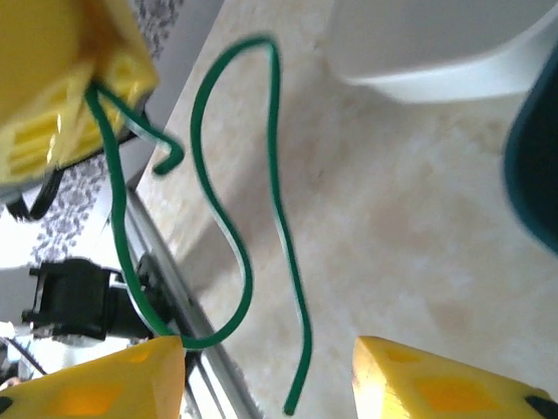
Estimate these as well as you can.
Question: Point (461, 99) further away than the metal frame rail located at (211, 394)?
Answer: Nope

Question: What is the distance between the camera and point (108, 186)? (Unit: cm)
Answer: Depth: 70.7cm.

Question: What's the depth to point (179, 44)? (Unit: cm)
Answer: Around 66.4cm.

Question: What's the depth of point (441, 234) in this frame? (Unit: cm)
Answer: It's roughly 25.8cm from the lens.

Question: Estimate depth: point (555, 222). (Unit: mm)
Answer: Depth: 180mm.

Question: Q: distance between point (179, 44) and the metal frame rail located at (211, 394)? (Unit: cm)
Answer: About 55.0cm apart.

